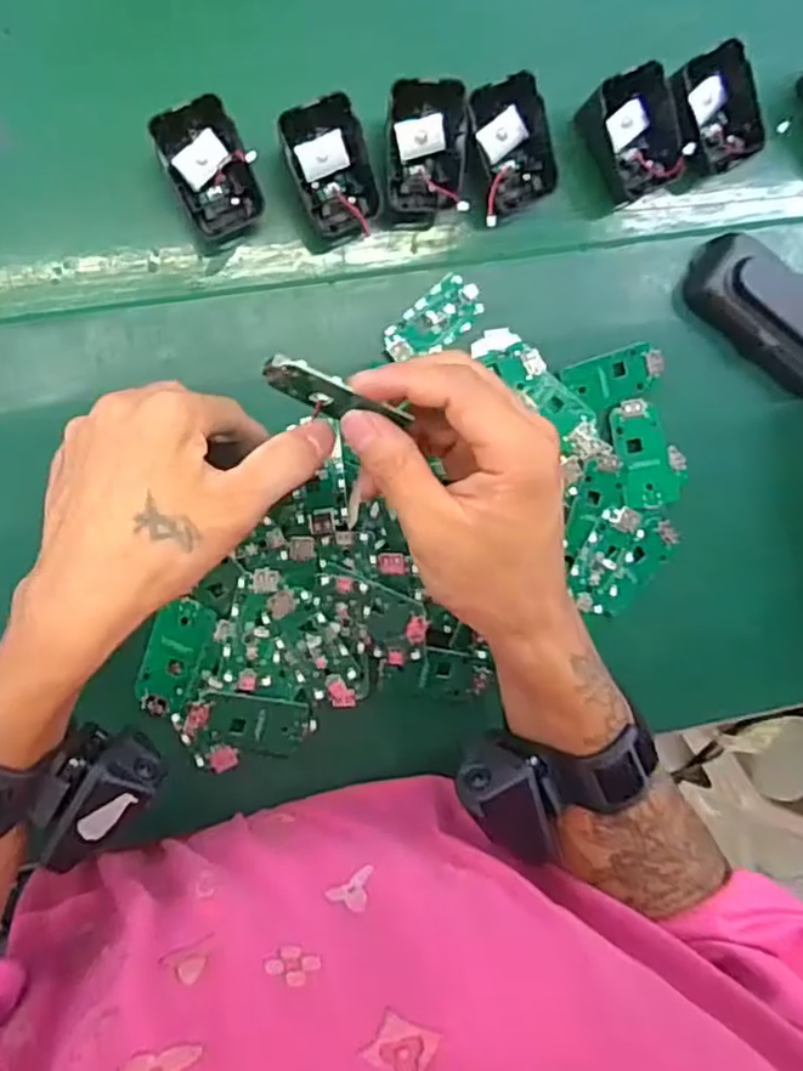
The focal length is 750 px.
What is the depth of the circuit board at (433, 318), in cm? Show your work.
Edge pixels: (391, 361), (475, 284)
True size ≈ 6.6 cm
Size in pixels = √((475 - 391)² + (361 - 284)²) = 114 px
Distance from the camera = focal length × true size / size in pixels = 750 × 6.6 / 114 = 43.4 cm
